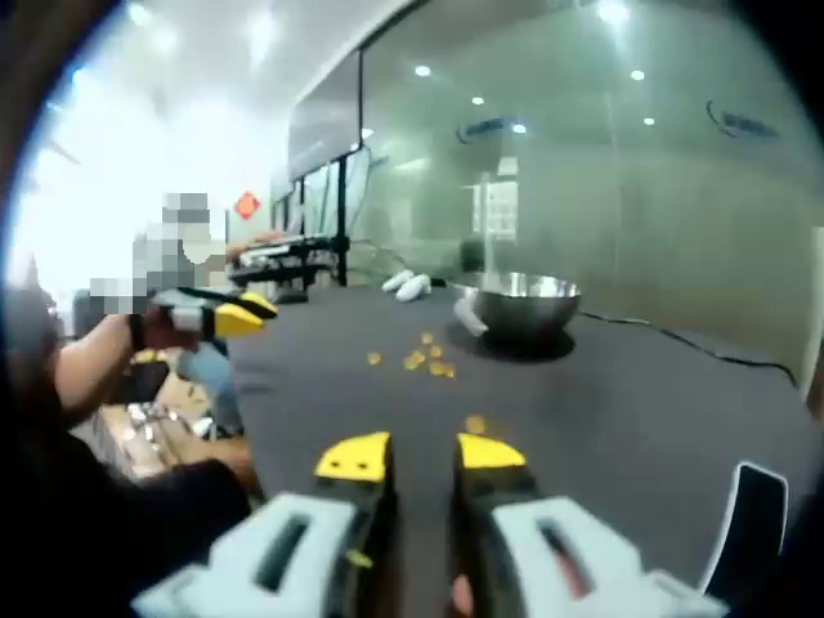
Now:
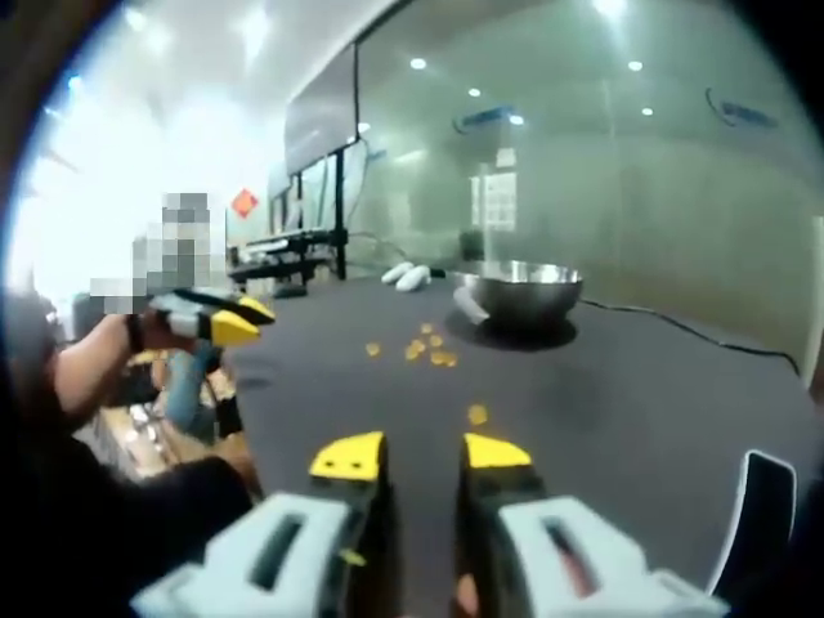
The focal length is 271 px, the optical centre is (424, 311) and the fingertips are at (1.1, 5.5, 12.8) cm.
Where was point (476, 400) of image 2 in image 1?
[474, 410]
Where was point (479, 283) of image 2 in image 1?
[479, 296]
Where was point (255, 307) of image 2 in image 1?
[259, 301]
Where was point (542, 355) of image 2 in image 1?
[540, 367]
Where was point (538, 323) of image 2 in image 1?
[536, 337]
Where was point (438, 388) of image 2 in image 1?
[437, 397]
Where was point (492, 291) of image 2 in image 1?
[491, 305]
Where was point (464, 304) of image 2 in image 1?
[463, 316]
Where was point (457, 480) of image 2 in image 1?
[452, 482]
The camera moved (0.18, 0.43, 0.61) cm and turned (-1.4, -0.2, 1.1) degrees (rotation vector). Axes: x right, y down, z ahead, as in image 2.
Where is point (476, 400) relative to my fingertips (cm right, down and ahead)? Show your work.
In image 1: (474, 410)
Lens distortion: small
Corrected for the turn = (474, 410) rotated by (1.4, 0.2, -1.1) degrees = (476, 402)
Disparity in y = 402 - 400 = 2 px, too small to triangulate
Depth by eye ≈ 22.7 cm
Right of the camera ≈ 4.6 cm
Down from the camera ≈ 7.8 cm
From the fingertips = (right, down, depth) - fingertips = (4.6, 7.8, 22.7) - (1.1, 5.5, 12.8) = (3.5, 2.3, 9.9) cm
Would the fingertips close on that exact spot? no
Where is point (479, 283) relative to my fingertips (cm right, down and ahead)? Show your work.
In image 1: (479, 296)
Lens distortion: small
Corrected for the turn = (479, 296) rotated by (1.4, 0.2, -1.1) degrees = (480, 288)
Disparity in y = 288 - 283 = 5 px, too small to triangulate
Depth by eye ≈ 29.8 cm
Right of the camera ≈ 6.2 cm
Down from the camera ≈ -3.1 cm
From the fingertips = (right, down, depth) - fingertips = (6.2, -3.1, 29.8) - (1.1, 5.5, 12.8) = (5.1, -8.6, 17.0) cm
Would the fingertips close on that exact spot? no
